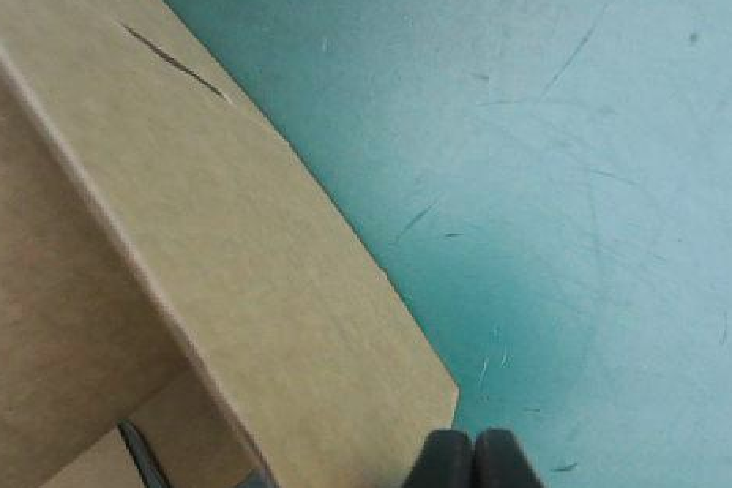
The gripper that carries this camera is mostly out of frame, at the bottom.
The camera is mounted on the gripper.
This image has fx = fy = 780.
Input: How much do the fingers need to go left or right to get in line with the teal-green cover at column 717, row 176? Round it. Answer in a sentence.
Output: The lateral offset of the teal-green cover at column 717, row 176 from the gripper fingertips is 9 centimeters to the right.
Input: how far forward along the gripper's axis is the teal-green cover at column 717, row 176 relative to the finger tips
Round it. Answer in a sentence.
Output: Along the gripper's pointing direction, the teal-green cover at column 717, row 176 lies ahead of the fingertips by 16 centimeters.
